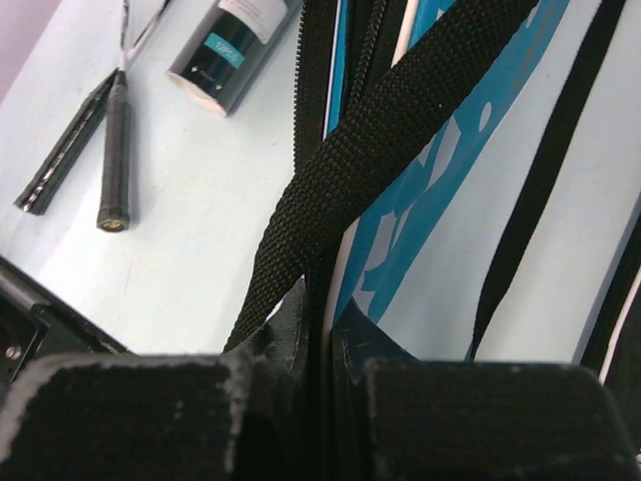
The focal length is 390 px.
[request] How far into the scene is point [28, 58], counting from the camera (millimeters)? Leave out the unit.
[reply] 611
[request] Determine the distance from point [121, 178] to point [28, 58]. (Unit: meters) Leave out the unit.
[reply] 0.390
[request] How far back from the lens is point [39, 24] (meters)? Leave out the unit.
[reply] 0.626
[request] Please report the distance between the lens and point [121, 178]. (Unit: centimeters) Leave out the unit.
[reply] 41.2
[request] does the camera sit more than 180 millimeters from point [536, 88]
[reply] yes
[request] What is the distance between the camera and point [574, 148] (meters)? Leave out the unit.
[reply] 0.271
